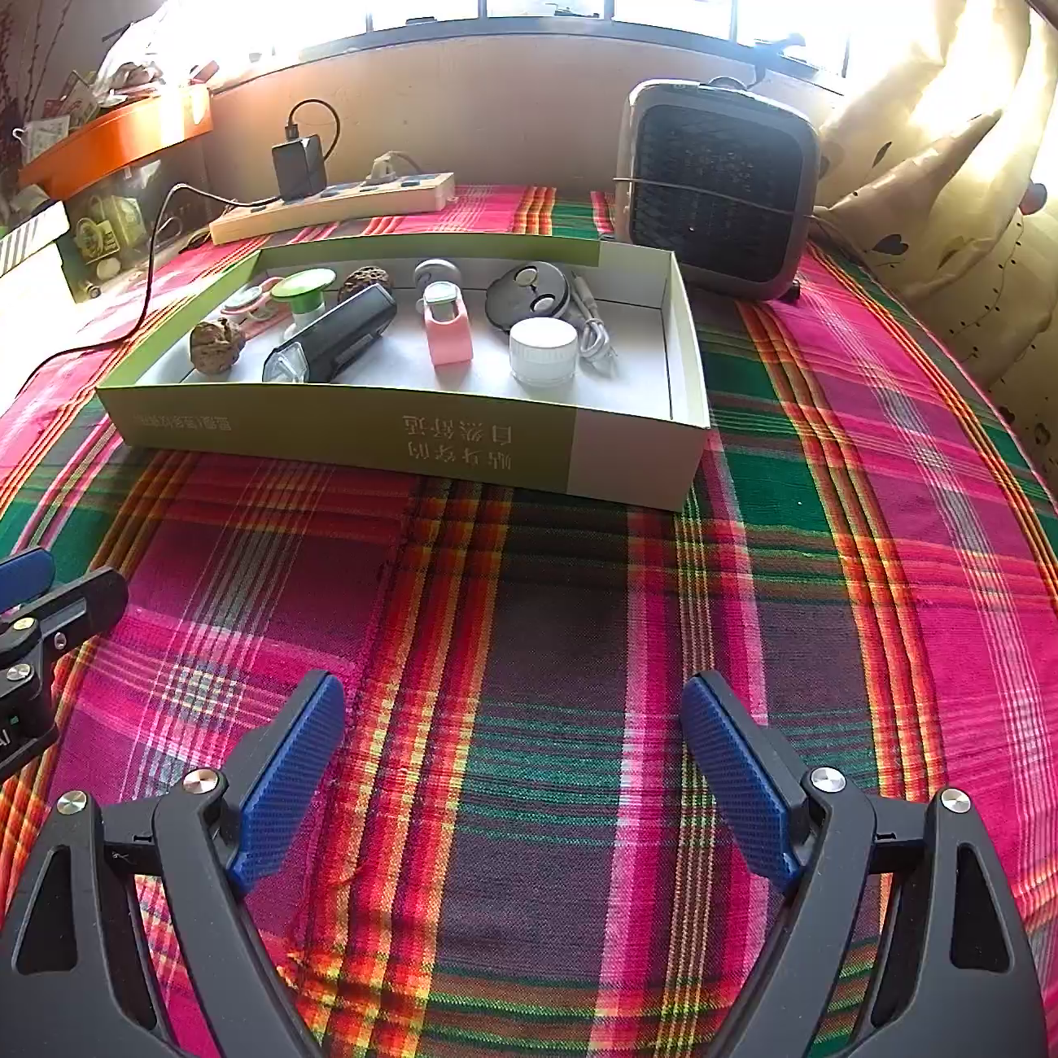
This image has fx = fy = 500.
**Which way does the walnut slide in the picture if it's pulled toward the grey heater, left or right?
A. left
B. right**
B

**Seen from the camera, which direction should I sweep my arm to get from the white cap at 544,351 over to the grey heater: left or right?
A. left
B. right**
B

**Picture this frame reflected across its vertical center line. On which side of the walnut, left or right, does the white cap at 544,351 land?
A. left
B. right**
A

